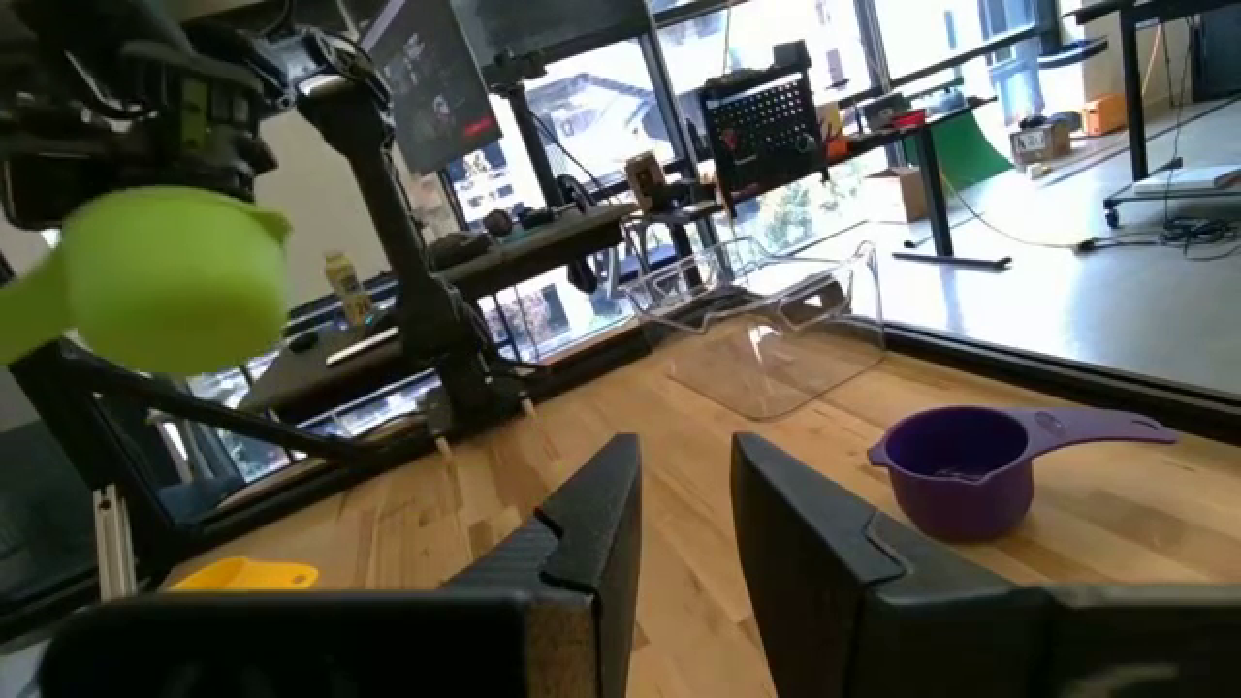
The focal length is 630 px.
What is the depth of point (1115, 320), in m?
2.185
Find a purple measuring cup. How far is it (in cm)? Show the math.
Position in the image: (958, 452)
Endpoints: (1022, 410), (1022, 516)
Size in the image = 516 - 410 = 106 px
True size ≈ 5.8 cm
Distance from the camera = focal length · true size / size in the image = 630 · 5.8 / 106 = 34.5 cm
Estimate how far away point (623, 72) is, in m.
3.508
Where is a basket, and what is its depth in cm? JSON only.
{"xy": [761, 318], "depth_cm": 76.8}
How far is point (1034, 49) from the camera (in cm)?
418.9
